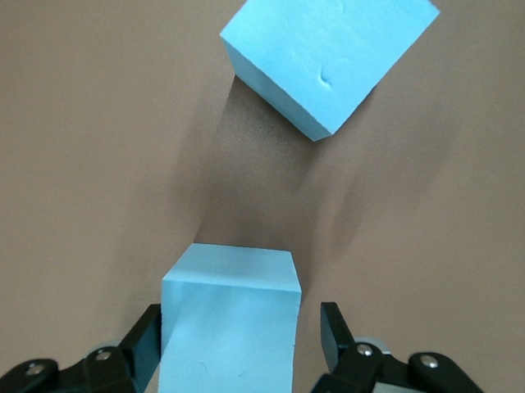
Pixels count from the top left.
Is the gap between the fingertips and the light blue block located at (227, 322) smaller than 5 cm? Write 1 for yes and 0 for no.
1
